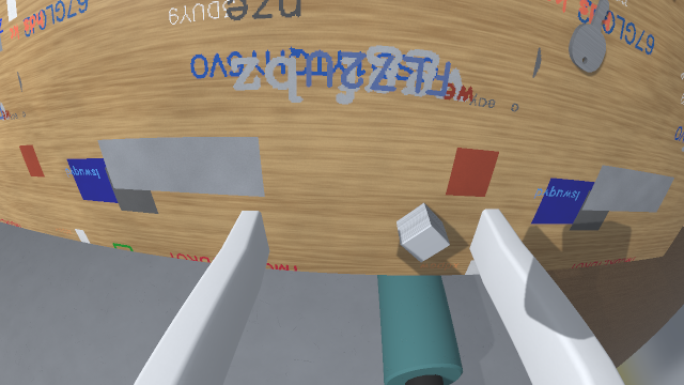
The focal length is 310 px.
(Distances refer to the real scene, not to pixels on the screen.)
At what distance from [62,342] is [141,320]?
0.18 meters

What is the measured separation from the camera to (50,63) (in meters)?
0.12

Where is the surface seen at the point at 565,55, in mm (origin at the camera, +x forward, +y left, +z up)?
(118, -116, 71)

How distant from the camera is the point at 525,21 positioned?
112mm

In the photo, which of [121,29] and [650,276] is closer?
[121,29]

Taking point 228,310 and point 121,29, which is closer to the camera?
point 228,310

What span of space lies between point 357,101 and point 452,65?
0.160ft

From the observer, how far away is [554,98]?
133mm

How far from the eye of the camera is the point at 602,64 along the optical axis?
11.7 cm

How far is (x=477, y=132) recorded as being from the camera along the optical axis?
14.7cm

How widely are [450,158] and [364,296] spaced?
0.39 metres

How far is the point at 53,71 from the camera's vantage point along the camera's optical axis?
123 millimetres

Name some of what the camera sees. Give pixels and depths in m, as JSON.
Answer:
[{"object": "cube", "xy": [422, 233], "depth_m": 0.160}, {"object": "key", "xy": [589, 41], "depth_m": 0.109}]

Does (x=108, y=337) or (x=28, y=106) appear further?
(x=108, y=337)

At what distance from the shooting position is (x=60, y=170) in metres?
0.17

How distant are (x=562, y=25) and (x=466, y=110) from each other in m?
0.07

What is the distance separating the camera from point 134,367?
34.1 cm

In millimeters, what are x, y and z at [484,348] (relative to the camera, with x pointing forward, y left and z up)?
(408, -227, -247)
